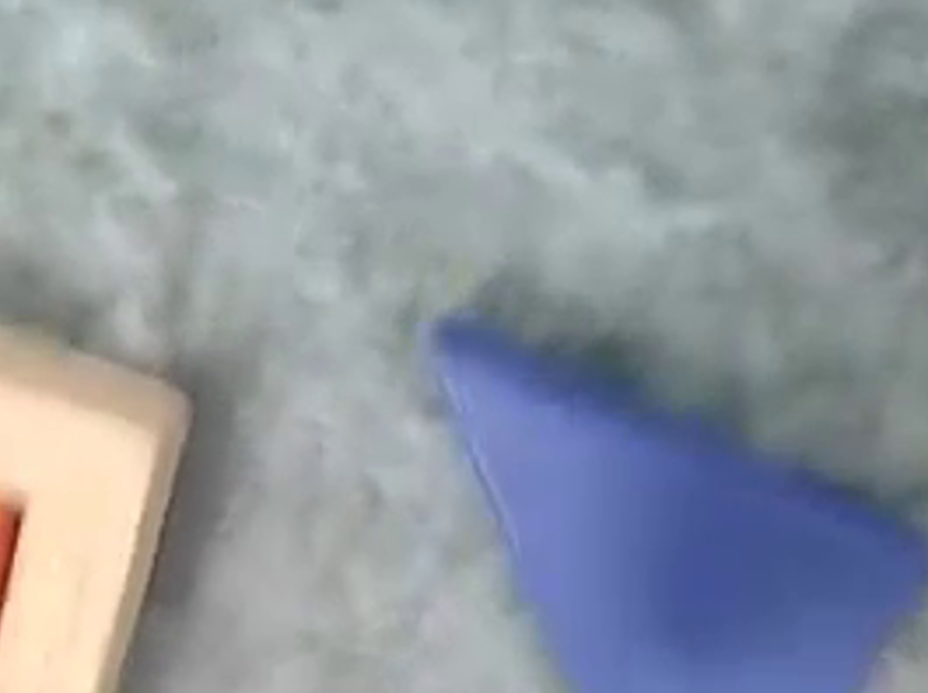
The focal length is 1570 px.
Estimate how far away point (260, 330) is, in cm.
13.3
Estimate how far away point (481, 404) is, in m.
0.131
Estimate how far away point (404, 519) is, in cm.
14.1
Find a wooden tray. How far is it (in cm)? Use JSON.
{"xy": [85, 551], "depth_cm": 13.2}
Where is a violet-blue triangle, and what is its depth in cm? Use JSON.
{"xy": [681, 579], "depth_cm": 13.7}
